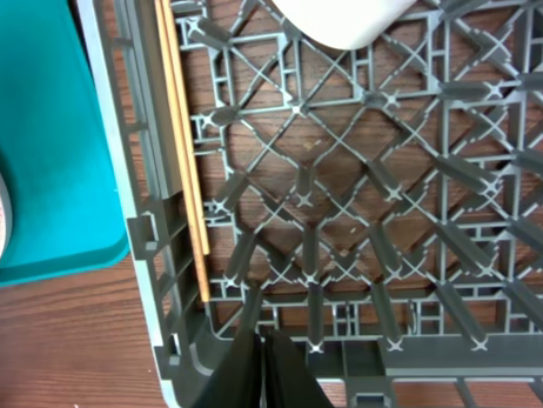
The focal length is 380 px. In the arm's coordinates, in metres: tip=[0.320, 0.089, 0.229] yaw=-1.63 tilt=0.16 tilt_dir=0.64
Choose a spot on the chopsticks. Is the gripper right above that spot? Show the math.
Chopsticks: pixel (182, 153)
Spot straight below the gripper: (292, 169)
Gap right in the picture ≈ -0.085 m
Gap up in the picture ≈ 0.014 m
Picture right, in the arm's axes = (cos(yaw), sin(yaw)) = (cos(-1.63), sin(-1.63)) = (-0.059, -0.998)
Picture up, in the arm's axes = (-sin(yaw), cos(yaw)) = (0.998, -0.059)
Move = gap right × picture right + gap up × picture up = -0.085 × (-0.059, -0.998) + 0.014 × (0.998, -0.059) = (0.019, 0.084) m
New position = tip + move = (0.320, 0.089) + (0.019, 0.084) = (0.339, 0.173) m
Distance to move = √(0.019² + 0.084²) = 0.086 m
Lined up (within 0.02 m)? 0.086 ≥ 0.02, so no
